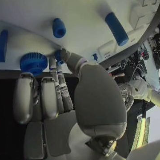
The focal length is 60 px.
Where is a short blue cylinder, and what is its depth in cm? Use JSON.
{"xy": [59, 27], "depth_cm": 5.0}
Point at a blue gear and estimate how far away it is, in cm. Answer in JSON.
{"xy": [33, 62], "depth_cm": 9.7}
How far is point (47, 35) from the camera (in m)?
0.066
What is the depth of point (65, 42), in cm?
9.7
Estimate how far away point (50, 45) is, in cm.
9.1
